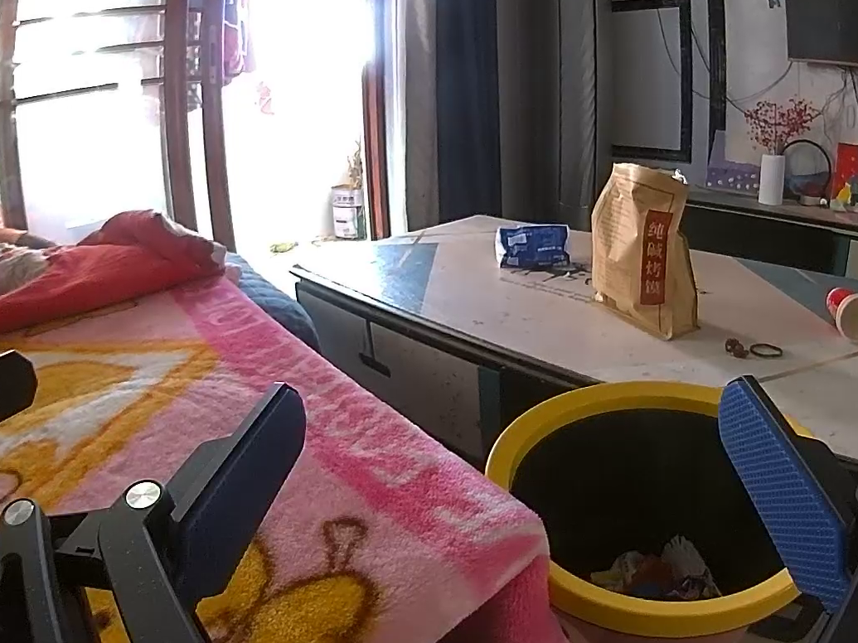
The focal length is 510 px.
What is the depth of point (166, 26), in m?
1.322
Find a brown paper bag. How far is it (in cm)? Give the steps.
Pixel: (641, 253)
Endpoints: (640, 166), (646, 329)
Size in the image = sqrt((646 - 640)**2 + (329 - 166)**2) = 163 px
True size ~ 25.1 cm
Depth = focal length * true size / size in the image = 510 * 25.1 / 163 = 78.5 cm
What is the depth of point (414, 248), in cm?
127.5
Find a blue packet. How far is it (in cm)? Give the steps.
Pixel: (521, 245)
Endpoints: (495, 248), (565, 246)
Size in the image = sqrt((565 - 495)**2 + (248 - 246)**2) = 70 px
True size ~ 15.2 cm
Depth = focal length * true size / size in the image = 510 * 15.2 / 70 = 110.7 cm
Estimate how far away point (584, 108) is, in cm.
223.4
